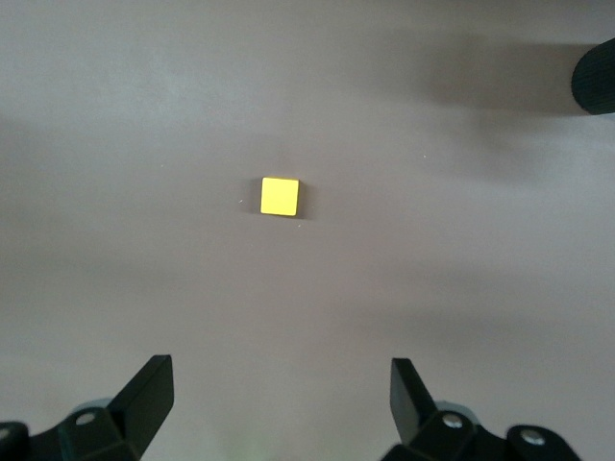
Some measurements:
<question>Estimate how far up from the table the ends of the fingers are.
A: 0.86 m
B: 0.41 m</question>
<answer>B</answer>
